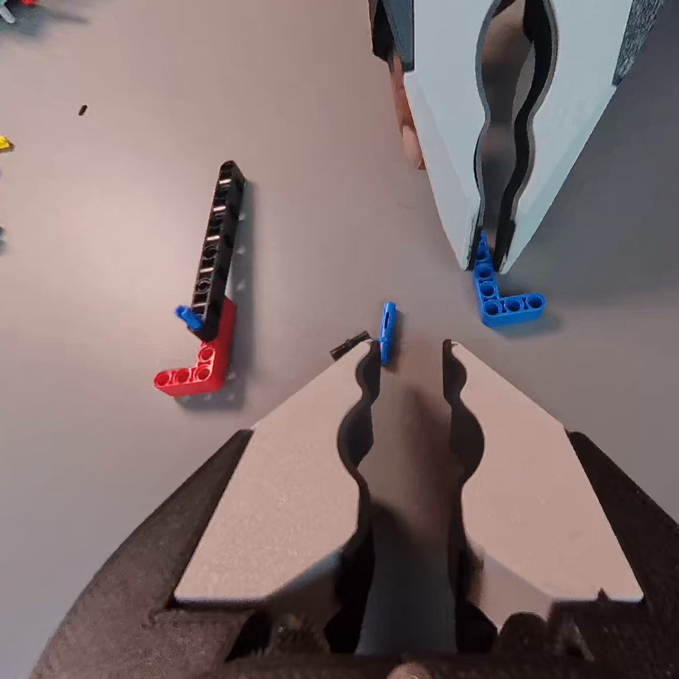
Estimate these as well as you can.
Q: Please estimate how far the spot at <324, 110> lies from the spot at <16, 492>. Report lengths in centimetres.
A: 20.2 cm.
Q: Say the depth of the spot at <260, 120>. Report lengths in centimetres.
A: 23.2 cm.
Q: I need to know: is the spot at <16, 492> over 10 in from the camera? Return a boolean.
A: False
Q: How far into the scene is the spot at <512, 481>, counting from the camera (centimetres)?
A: 7.6 cm.
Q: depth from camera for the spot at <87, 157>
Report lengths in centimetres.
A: 24.3 cm.
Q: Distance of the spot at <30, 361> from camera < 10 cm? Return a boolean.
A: False
